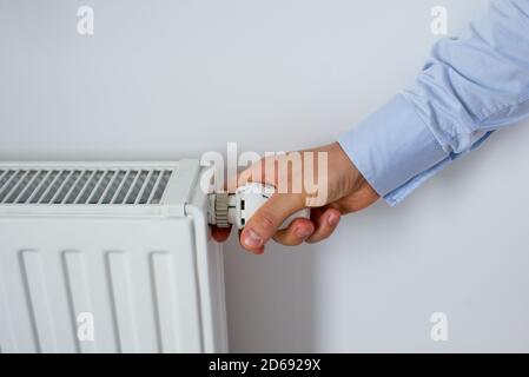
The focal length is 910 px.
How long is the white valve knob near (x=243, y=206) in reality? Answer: Approx. 0.088 metres.
